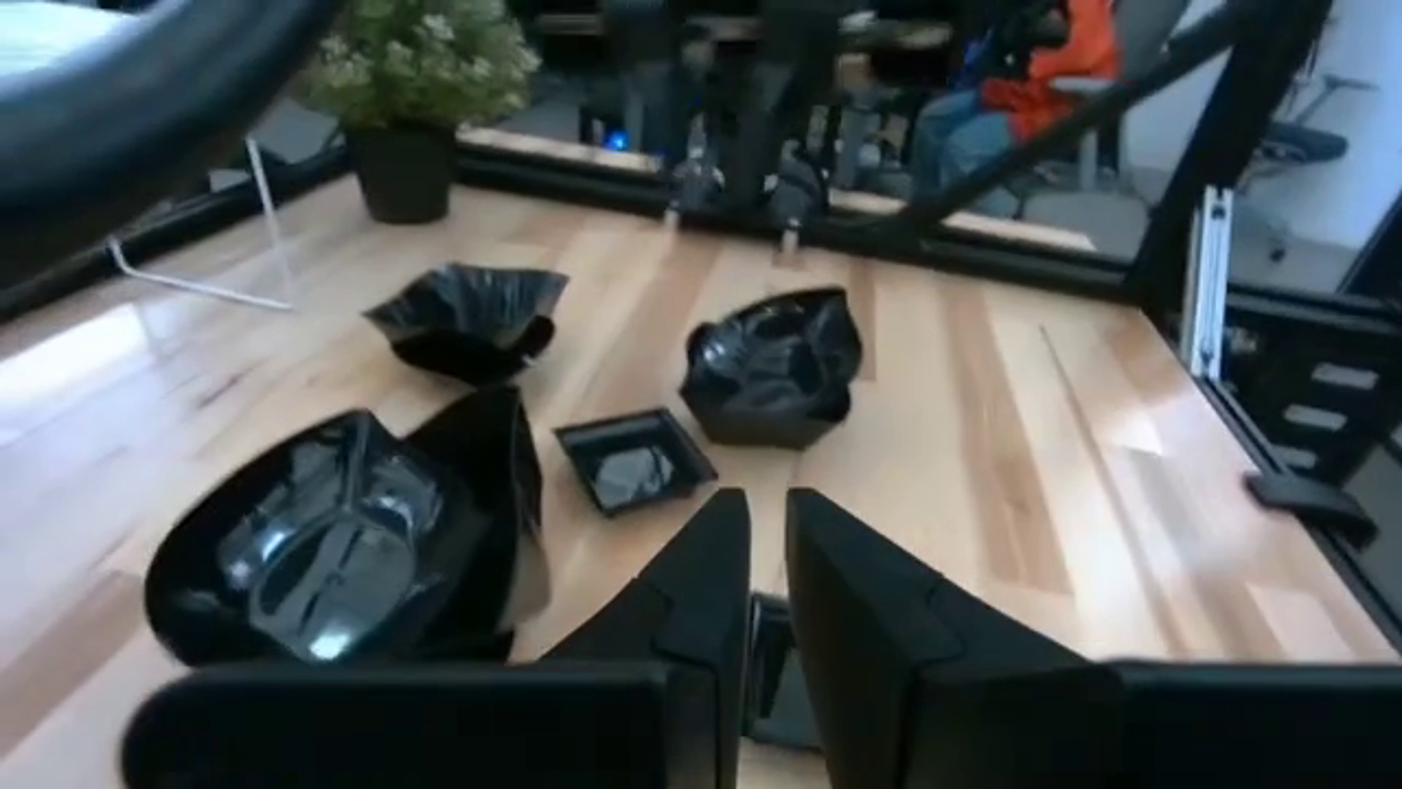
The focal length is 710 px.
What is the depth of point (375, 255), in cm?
52.6
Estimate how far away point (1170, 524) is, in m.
0.368
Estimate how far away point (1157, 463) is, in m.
0.414
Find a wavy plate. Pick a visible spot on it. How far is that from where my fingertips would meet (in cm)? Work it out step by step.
Where the fingertips would meet: pixel (771, 526), depth ≈ 11.0 cm
Wavy plate: pixel (474, 318), depth ≈ 39.9 cm
Ahead = object depth - fingertip depth = 39.9 - 11.0 = 28.9 cm
Right of the fingertips ≈ -14.0 cm
Down from the fingertips ≈ -6.6 cm
Distance = √(ahead² + right² + down²) = √(28.9² + (-14.0)² + (-6.6)²) = 32.8 cm
